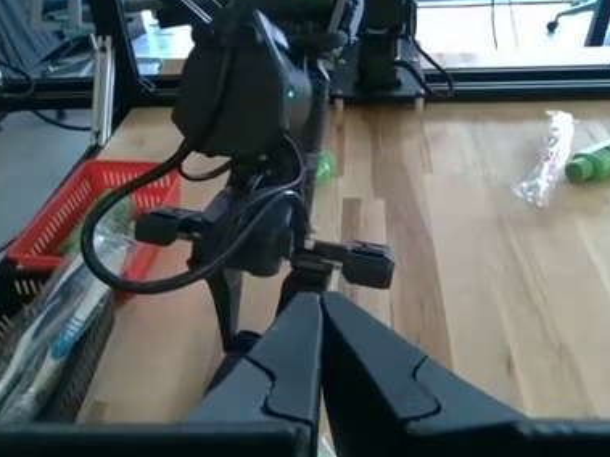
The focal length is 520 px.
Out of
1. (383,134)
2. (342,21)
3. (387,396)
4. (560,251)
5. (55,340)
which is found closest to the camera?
(387,396)

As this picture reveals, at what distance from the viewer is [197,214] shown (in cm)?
36.4

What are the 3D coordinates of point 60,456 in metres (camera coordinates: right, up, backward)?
(-0.016, -0.015, -0.033)

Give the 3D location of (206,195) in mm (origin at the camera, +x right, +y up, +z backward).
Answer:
(-110, 37, -578)

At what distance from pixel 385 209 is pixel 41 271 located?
1.082 feet

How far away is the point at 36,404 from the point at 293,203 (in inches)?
8.79

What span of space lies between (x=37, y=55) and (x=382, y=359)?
3.314 metres

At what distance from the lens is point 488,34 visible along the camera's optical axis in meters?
3.180

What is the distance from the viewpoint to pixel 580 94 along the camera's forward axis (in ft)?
2.311

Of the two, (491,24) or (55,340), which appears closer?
(55,340)

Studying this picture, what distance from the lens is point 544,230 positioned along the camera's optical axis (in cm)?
50.9

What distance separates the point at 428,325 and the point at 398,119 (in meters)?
0.345

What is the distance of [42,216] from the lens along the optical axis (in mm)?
465

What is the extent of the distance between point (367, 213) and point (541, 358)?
0.699 ft

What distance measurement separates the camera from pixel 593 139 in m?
0.630

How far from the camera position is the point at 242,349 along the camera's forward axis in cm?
38.4

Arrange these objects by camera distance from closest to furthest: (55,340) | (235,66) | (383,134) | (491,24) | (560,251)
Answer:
(235,66) → (55,340) → (560,251) → (383,134) → (491,24)

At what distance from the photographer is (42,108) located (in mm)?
794

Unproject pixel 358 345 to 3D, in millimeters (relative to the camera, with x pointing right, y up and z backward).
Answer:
(8, -18, -80)

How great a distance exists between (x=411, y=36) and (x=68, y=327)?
0.550 meters

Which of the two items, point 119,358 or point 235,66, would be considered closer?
point 235,66

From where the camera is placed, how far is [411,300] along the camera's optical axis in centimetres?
44.6
